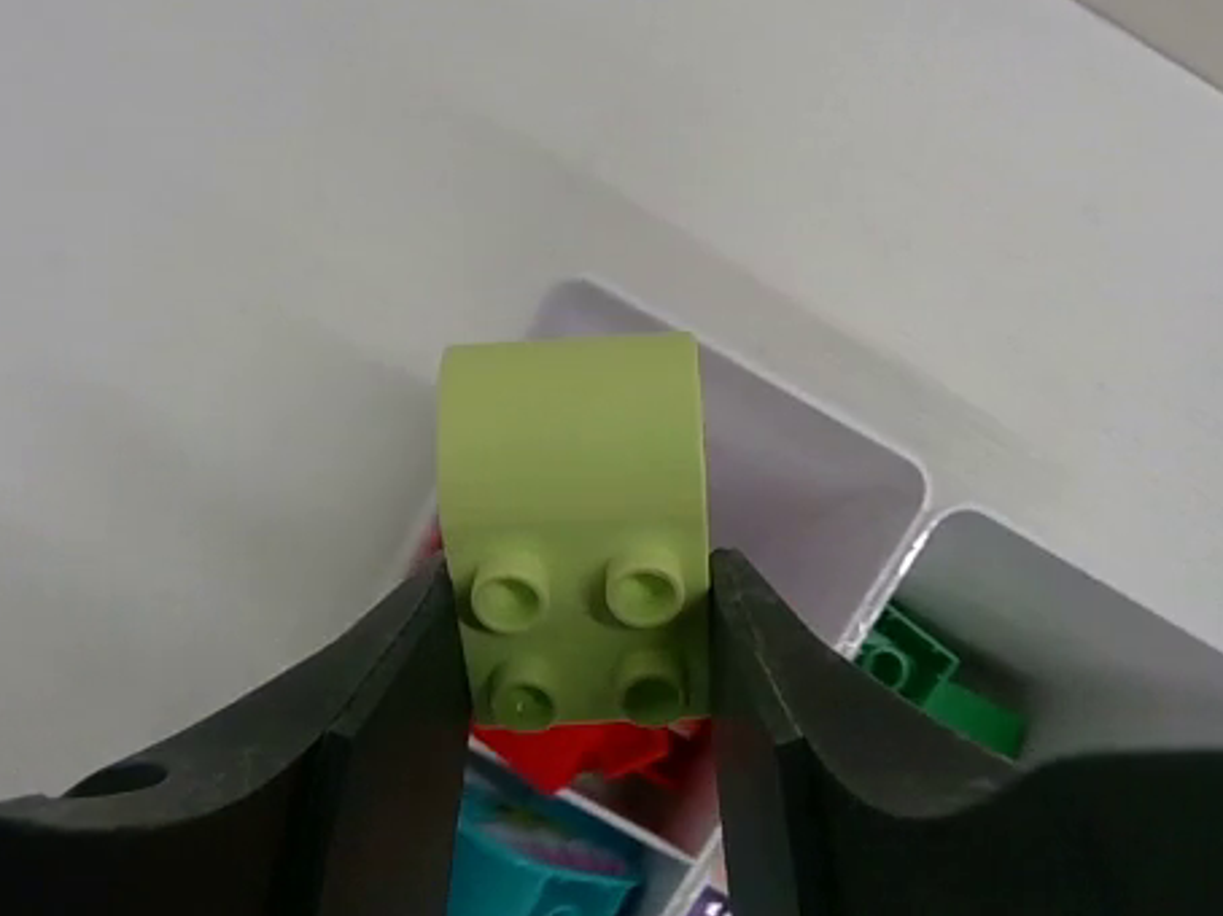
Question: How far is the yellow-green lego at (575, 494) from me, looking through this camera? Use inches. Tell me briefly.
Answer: The camera is separated from the yellow-green lego at (575, 494) by 5.1 inches.

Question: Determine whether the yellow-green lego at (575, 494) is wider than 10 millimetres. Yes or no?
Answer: Yes.

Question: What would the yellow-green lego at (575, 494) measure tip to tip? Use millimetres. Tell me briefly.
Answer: The longest measurement of the yellow-green lego at (575, 494) is around 49 millimetres.

